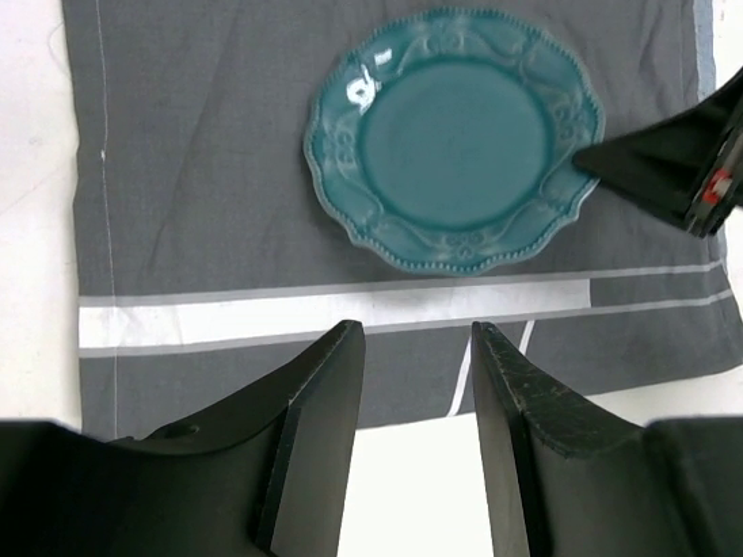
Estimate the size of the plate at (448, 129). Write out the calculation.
True size ≈ 20.2 cm
Opposite edges: (315, 185), (596, 97)
Size in the image = √((596 - 315)² + (185 - 97)²) = 294 px
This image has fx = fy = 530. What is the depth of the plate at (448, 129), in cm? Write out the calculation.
Distance = focal length · true size / size in the image = 530 · 20.2 / 294 = 36.4 cm
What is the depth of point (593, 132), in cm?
35.8
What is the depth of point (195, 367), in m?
0.34
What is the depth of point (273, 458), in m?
0.07
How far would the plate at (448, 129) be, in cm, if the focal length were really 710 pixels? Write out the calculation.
Distance = focal length · true size / size in the image = 710 · 20.2 / 294 = 48.8 cm
